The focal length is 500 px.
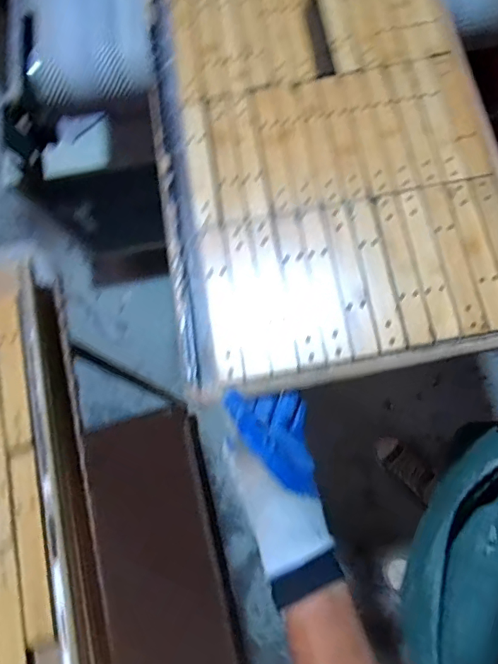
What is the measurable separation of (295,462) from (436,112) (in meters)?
0.449

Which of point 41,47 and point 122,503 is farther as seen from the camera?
point 122,503

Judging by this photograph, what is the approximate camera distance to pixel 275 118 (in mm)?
622

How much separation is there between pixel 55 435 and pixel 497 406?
118.3cm

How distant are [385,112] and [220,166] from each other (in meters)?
0.217

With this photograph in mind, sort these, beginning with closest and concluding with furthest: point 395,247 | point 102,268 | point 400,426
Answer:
1. point 395,247
2. point 400,426
3. point 102,268

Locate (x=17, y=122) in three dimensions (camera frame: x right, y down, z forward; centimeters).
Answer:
(-34.2, -31.6, 78.8)

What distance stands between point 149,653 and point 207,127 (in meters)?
1.349

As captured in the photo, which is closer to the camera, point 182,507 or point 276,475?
point 276,475

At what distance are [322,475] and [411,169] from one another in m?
0.959

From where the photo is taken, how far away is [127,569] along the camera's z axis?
1.576 metres

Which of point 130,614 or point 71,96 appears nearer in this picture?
point 71,96

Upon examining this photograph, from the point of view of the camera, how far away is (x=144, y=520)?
1.702m

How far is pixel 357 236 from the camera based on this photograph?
0.559 m

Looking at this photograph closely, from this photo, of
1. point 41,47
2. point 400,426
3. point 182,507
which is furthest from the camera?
point 182,507

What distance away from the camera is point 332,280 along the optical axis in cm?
55.3

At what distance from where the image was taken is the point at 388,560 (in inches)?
50.11

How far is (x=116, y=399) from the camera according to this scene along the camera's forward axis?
60.28 inches

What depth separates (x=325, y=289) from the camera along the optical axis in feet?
1.813

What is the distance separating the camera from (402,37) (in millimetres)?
628

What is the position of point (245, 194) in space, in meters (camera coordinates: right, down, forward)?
(-0.002, -0.166, 0.600)

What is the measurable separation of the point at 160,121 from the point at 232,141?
0.344 feet

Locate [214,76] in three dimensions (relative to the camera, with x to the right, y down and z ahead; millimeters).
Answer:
(-43, -342, 663)
